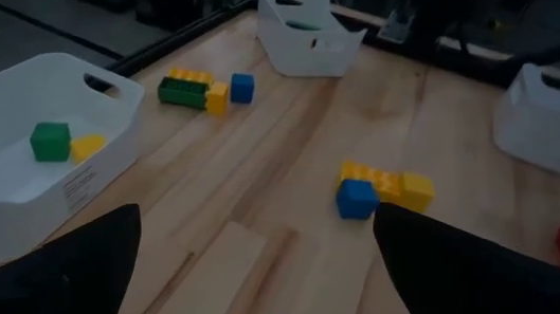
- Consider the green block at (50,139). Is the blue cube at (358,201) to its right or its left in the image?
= right
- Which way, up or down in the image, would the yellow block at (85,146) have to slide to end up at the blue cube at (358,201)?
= down
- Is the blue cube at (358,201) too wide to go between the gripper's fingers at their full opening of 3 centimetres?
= Yes.
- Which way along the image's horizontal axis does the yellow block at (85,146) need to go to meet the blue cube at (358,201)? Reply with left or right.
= right
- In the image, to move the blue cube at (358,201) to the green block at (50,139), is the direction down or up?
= up
